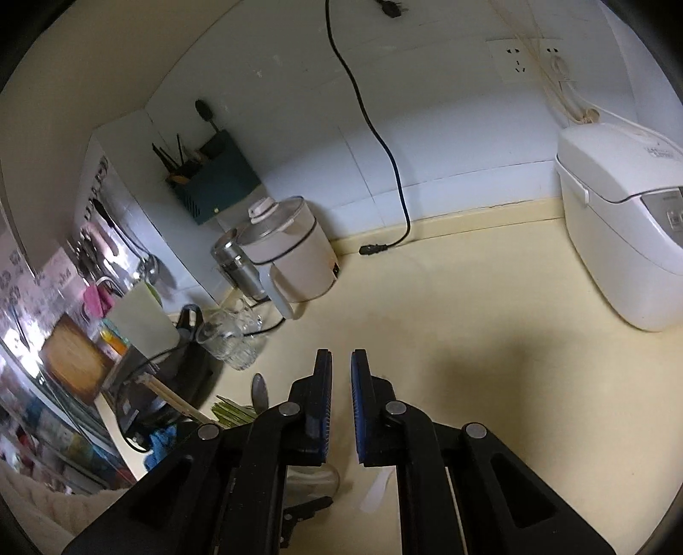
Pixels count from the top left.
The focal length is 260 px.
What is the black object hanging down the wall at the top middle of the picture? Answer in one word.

Cable

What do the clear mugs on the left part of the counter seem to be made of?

They seem to be made of clear glass.

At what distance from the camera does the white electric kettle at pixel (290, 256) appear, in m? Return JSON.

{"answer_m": 0.491}

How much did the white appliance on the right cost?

I can't tell its price from the photo.

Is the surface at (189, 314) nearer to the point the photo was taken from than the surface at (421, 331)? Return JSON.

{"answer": false}

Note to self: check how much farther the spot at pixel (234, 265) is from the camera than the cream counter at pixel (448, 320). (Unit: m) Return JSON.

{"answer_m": 0.226}

